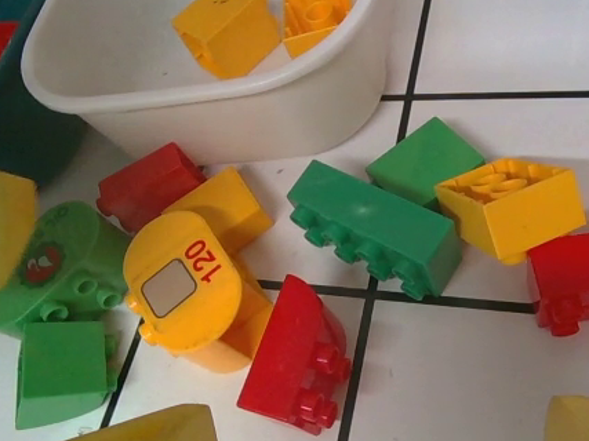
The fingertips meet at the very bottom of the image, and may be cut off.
To grasp the white tray near (269, 115), the jaws have to slide left.
Along the gripper's pointing direction, the bricks near (373, 225) lie ahead of the fingertips by 11 cm.
Along the gripper's pointing direction, the white tray near (269, 115) lies ahead of the fingertips by 15 cm.
